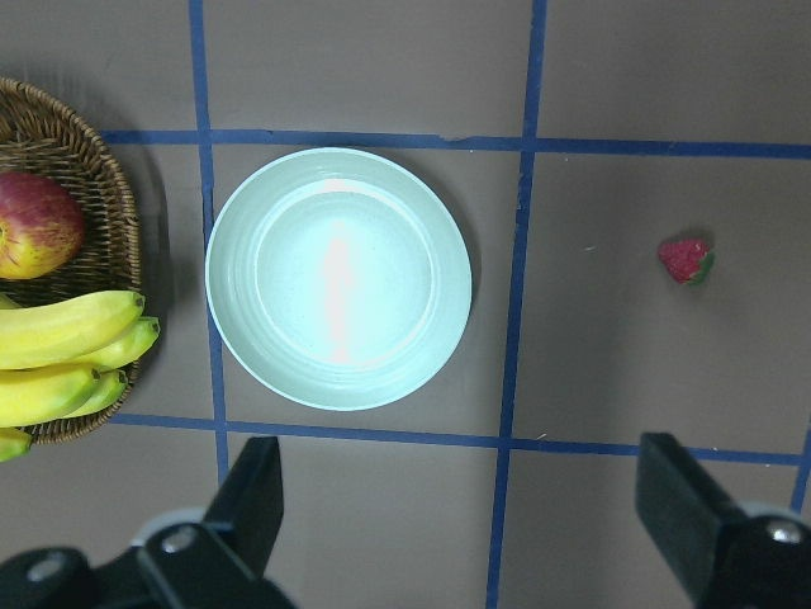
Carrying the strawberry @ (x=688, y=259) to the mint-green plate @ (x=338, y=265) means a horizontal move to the left in the frame.
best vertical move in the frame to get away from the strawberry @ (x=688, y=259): down
